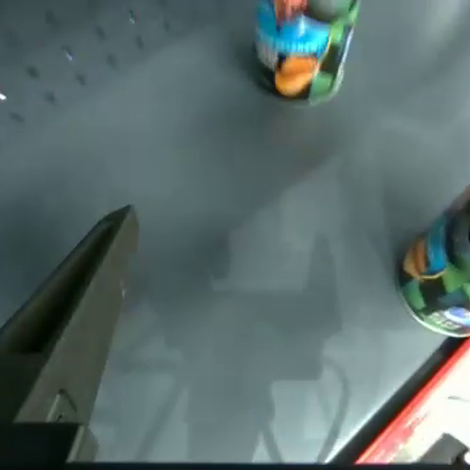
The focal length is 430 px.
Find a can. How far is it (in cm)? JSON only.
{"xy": [306, 26], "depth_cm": 24.3}
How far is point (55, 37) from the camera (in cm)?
27.3
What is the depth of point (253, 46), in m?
0.32
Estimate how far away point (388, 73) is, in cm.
31.8
